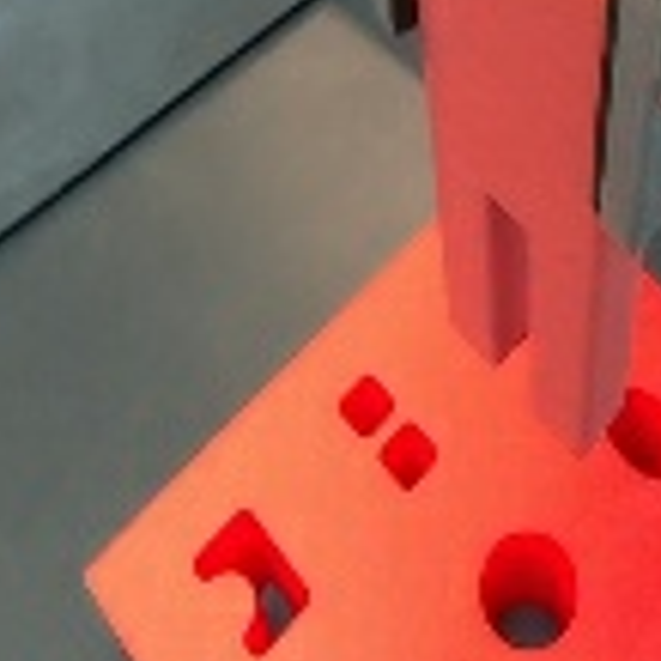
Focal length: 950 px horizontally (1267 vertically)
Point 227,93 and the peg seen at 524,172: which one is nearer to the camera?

The peg seen at 524,172

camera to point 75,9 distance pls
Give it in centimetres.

Around 53.5 centimetres

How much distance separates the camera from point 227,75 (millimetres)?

Around 560 millimetres

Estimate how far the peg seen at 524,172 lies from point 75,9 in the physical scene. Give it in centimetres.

Around 43.8 centimetres

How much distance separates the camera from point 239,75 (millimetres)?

Around 558 millimetres

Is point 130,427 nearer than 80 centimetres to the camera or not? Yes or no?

Yes

